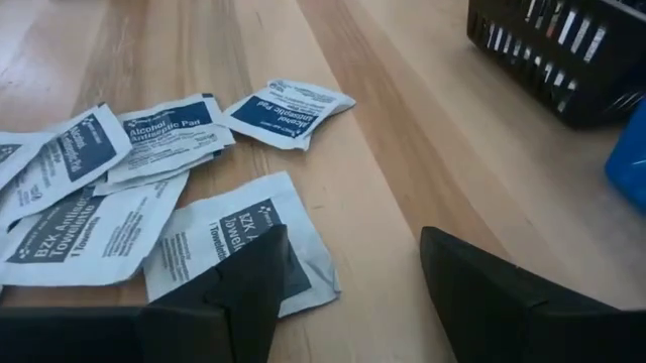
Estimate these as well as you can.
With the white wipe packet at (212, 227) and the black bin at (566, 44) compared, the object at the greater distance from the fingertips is the black bin.
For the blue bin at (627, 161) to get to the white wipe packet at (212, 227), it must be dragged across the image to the left.
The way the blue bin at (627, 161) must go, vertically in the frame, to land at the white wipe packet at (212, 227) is down.
